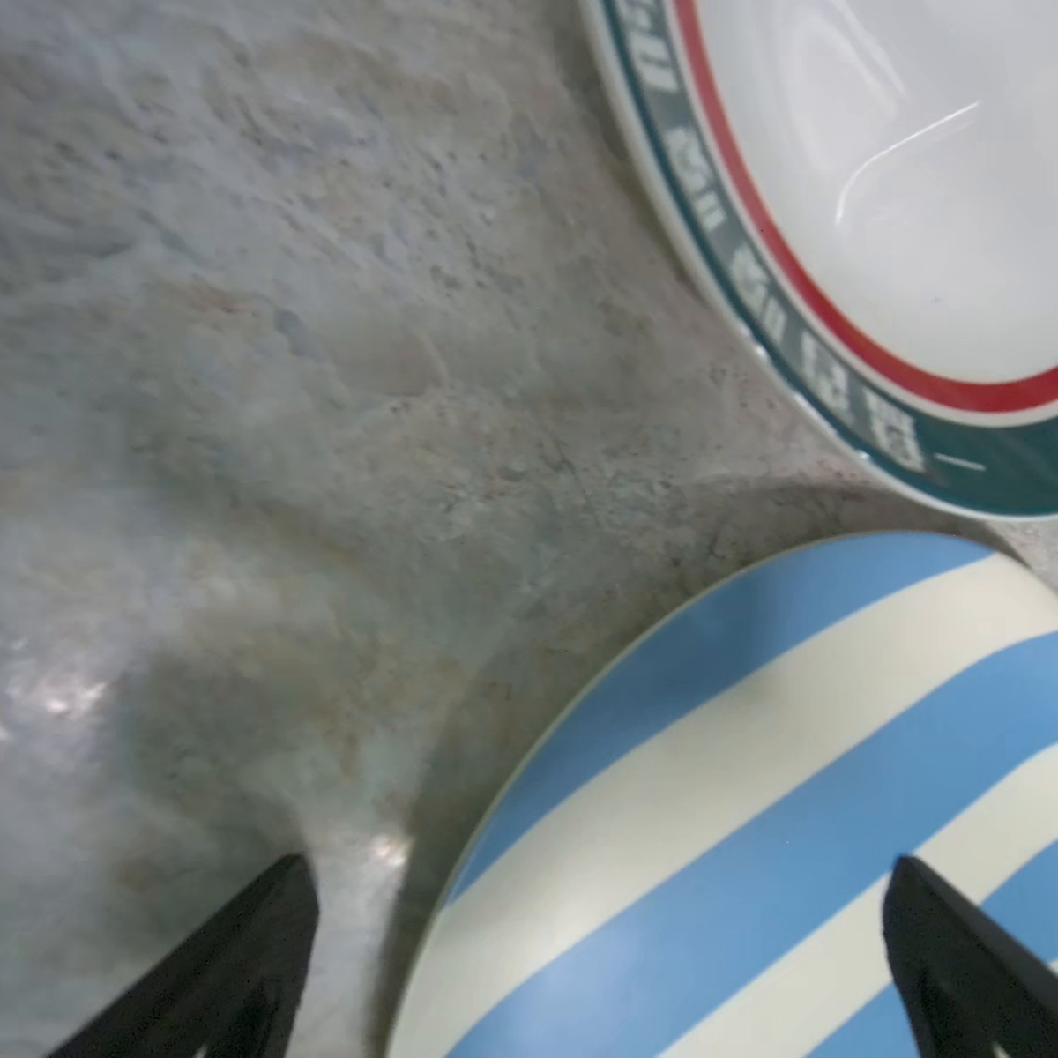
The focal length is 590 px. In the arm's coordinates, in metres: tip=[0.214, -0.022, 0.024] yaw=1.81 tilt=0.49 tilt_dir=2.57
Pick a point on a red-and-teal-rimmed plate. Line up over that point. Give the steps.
Red-and-teal-rimmed plate: pixel (994, 207)
Going straight down, the gripper lands at: (566, 834)
Gap right in the image ≈ 0.094 m
Gap up in the image ≈ 0.111 m
Image right, in the arm's axes = (cos(yaw), sin(yaw)) = (cos(1.81), sin(1.81)) = (-0.237, 0.972)
Image up, in the arm's axes = (-sin(yaw), cos(yaw)) = (-0.972, -0.237)
Move = gap right × image right + gap up × image up = 0.094 × (-0.237, 0.972) + 0.111 × (-0.972, -0.237) = (-0.130, 0.065) m
New position = tip + move = (0.214, -0.022) + (-0.130, 0.065) = (0.084, 0.043) m
Distance to move = √((-0.130)² + 0.065²) = 0.145 m
Lined up before moving (within 0.02 m)? 0.145 ≥ 0.02, so no
